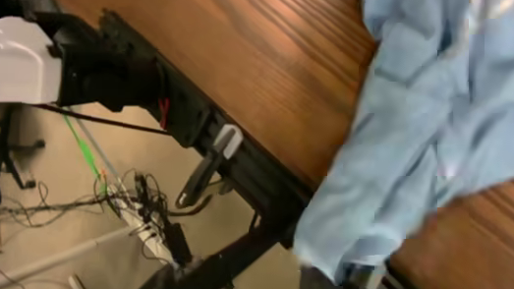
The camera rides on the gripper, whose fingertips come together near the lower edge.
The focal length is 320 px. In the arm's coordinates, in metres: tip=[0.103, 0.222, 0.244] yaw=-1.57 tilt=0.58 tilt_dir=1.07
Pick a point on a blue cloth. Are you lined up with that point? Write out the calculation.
Blue cloth: pixel (457, 130)
Spot straight below the gripper: (370, 167)
Offset right in the image ≈ 0.065 m
Offset up in the image ≈ 0.035 m
Image right, in the arm's axes = (cos(yaw), sin(yaw)) = (cos(-1.57), sin(-1.57)) = (0.001, -1.000)
Image up, in the arm's axes = (-sin(yaw), cos(yaw)) = (1.000, 0.001)
Move = offset right × image right + offset up × image up = 0.065 × (0.001, -1.000) + 0.035 × (1.000, 0.001) = (0.035, -0.065) m
Goal = tip + move = (0.103, 0.222) + (0.035, -0.065) = (0.138, 0.157) m
Distance to move = √(0.035² + (-0.065)²) = 0.074 m
Lined up (within 0.02 m)? 0.074 ≥ 0.02, so no
